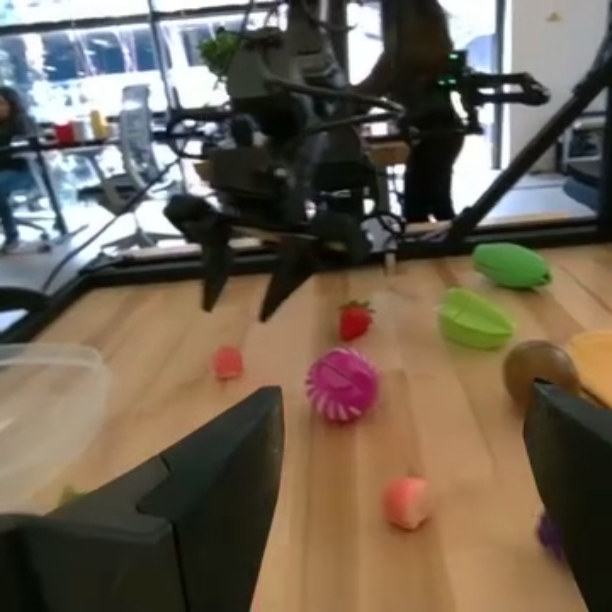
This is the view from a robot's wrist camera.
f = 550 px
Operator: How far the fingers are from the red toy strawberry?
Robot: 0.437 m.
